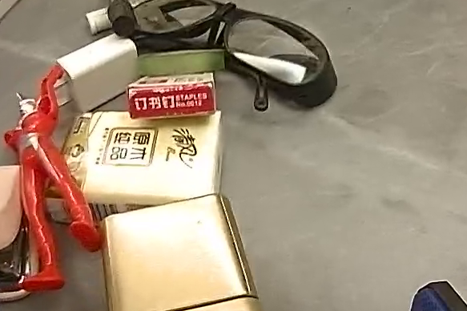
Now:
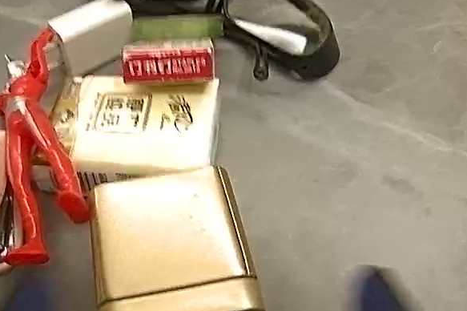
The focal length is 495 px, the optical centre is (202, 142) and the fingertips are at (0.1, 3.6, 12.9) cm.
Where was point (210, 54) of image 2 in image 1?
[211, 89]
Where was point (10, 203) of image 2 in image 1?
[25, 234]
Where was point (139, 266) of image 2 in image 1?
[147, 288]
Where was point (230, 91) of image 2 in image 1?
[232, 121]
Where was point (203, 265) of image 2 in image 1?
[206, 287]
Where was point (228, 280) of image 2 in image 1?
[231, 300]
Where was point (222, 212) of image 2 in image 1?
[224, 236]
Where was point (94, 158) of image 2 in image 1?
[105, 189]
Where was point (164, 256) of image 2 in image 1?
[170, 279]
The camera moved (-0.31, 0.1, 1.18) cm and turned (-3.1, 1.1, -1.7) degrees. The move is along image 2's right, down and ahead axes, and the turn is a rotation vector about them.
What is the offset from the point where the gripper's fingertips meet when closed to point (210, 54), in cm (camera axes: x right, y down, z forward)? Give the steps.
Same point in image 1: (211, 89)
Lens distortion: small
With the camera's turn undone = (211, 89) rotated by (3.1, -1.1, 1.7) degrees = (204, 62)
Parallax in y = 62 - 54 = 8 px, too small to triangulate
Depth: about 19.6 cm
Right of the camera = (x - centre x) * depth / focal length = (210 - 202) * 19.6 / 495 = 0.3 cm
Down from the camera = (y - centre y) * depth / focal length = (54 - 142) * 19.6 / 495 = -3.5 cm
Offset = (right, down, depth) - fingertips = (0.3, -3.5, 19.6) - (0.1, 3.6, 12.9) = (0.2, -7.1, 6.7) cm
Between the fingers? no
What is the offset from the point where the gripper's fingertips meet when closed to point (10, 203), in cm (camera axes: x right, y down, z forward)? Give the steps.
Same point in image 1: (25, 234)
Lens distortion: too large to triangulate
Depth: about 19.1 cm
Right of the camera: about -7.9 cm
Down from the camera: about 2.5 cm
Offset = (right, down, depth) - fingertips = (-7.9, 2.5, 19.1) - (0.1, 3.6, 12.9) = (-8.0, -1.1, 6.2) cm
Between the fingers? no
